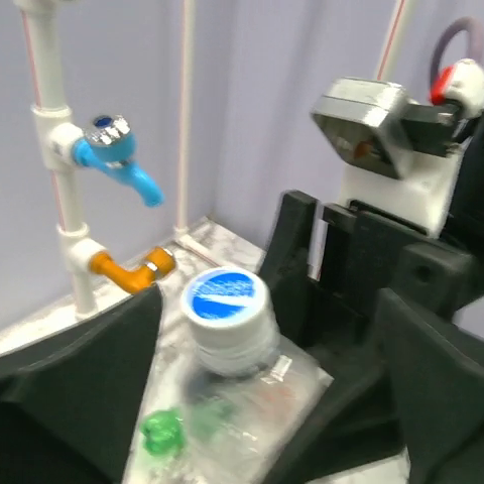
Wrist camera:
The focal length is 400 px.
Q1. If crop_x is updated from the bottle near column 251, row 387's center x to the orange tap near column 159, row 262's center x, does the crop move toward the left or right?
1: left
2: right
A1. 1: left

Q2. To set a cup at the far left of the pair in the image, next to which object should it go, the cap near column 227, row 310 or the blue tap near column 106, row 148?
1: the cap
2: the blue tap
A2. 2: the blue tap

Q3. After turning the image 90 degrees clockwise, is the orange tap near column 159, row 262 below or above the bottle near column 251, row 387?
1: above
2: below
A3. 1: above

Q4. In a Cartesian frame with y pointing up over the image, would subtracting the y of the bottle near column 251, row 387 from the y of the blue tap near column 106, row 148 give a positive or negative number?
1: negative
2: positive
A4. 2: positive

Q5. Would pushing the blue tap near column 106, row 148 to the right, as seen from the camera, move it toward the cap near column 227, row 310?
1: yes
2: no
A5. 1: yes

